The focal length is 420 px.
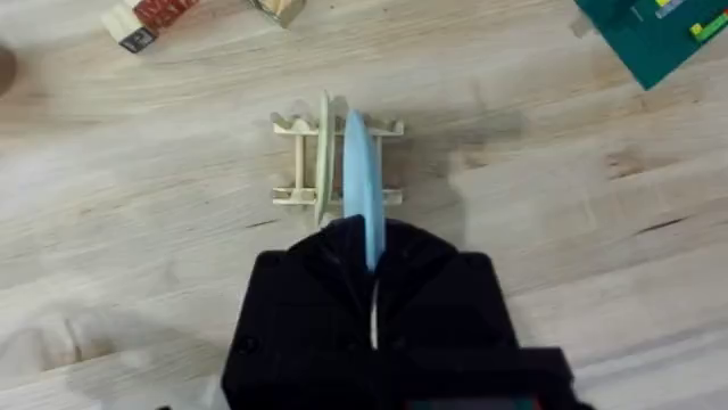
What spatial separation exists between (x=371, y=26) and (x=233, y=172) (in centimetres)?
20.1

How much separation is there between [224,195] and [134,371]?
0.660 feet

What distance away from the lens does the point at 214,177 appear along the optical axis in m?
0.418

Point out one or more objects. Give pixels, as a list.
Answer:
- plate (362,188)

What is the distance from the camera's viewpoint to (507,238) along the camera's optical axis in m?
0.422

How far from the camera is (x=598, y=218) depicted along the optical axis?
42.2 centimetres

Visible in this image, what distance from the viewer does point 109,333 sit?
42.0 cm

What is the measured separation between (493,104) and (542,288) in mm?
194

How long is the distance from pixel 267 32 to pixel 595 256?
401 millimetres

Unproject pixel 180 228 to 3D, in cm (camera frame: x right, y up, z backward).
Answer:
(-19.0, -2.9, -41.9)

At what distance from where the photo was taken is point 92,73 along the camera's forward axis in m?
0.416

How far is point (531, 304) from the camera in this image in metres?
0.423

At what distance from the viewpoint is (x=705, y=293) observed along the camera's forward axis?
16.70 inches

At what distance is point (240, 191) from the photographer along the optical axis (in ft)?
1.374

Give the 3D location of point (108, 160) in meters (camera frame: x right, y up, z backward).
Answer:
(-0.261, 0.039, -0.417)
